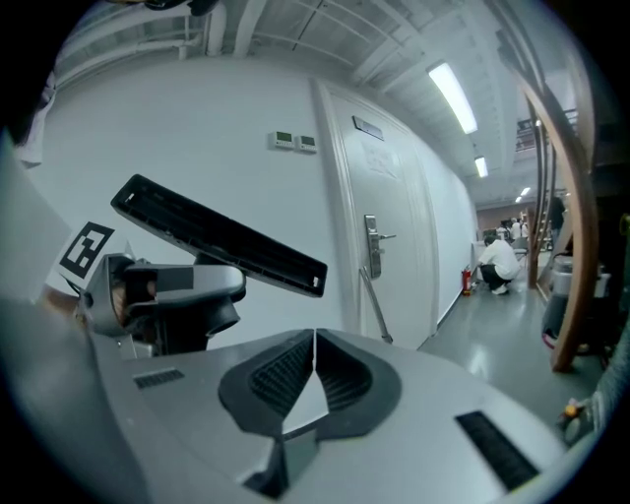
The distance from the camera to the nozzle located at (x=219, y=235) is 5.4 inches.
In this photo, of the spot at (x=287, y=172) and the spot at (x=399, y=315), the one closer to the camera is the spot at (x=287, y=172).
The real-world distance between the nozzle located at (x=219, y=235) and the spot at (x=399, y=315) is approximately 41.9 inches.
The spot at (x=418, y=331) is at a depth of 39.7 inches.
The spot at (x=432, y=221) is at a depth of 44.3 inches.
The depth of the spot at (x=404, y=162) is 38.4 inches.
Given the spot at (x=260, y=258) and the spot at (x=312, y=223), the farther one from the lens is the spot at (x=312, y=223).
